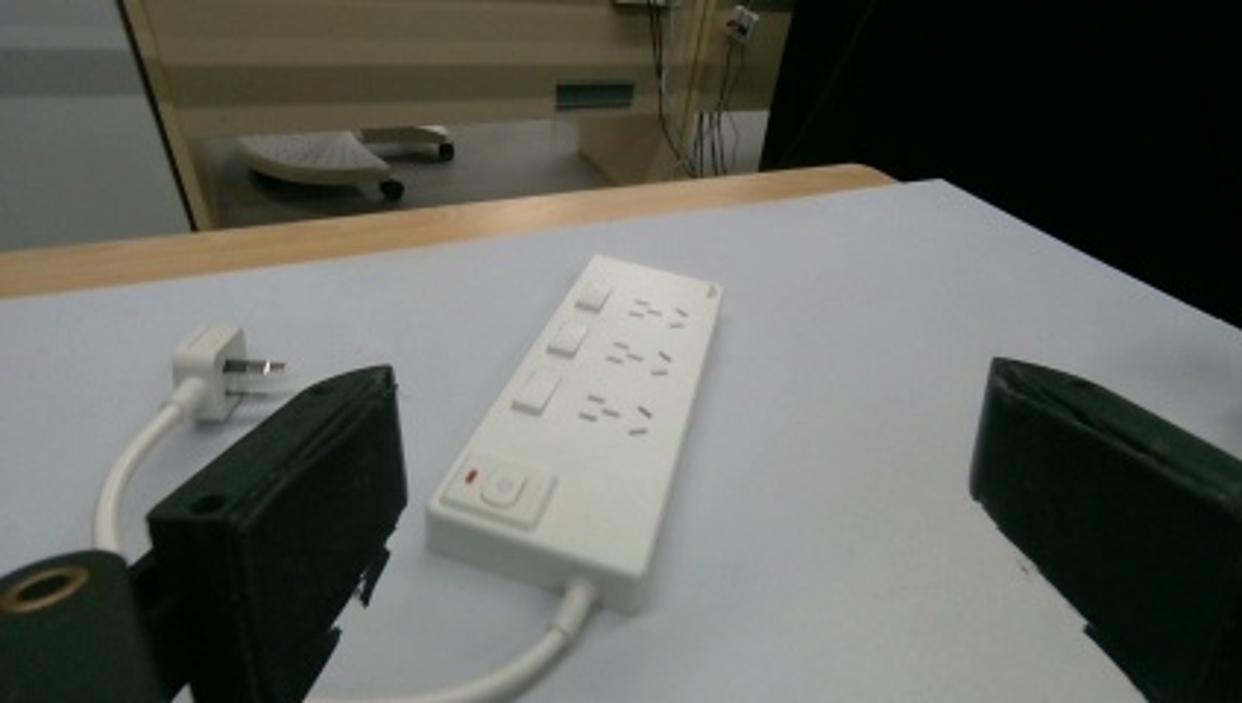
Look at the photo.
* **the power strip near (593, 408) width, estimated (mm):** 85
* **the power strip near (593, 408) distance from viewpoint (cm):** 29.1
